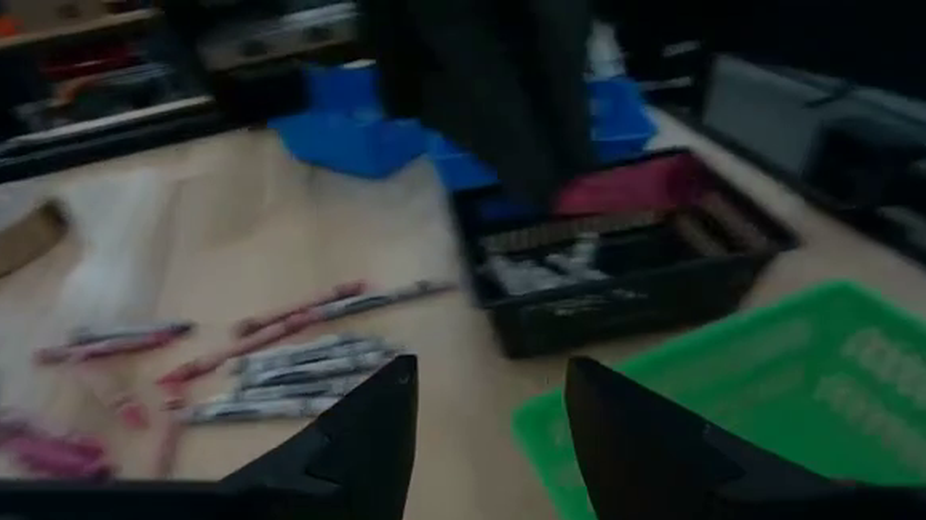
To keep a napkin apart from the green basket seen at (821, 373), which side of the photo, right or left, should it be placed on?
left
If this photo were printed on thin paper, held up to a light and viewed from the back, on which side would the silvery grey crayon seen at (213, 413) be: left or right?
right
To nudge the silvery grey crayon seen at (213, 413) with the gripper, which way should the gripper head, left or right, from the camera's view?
left
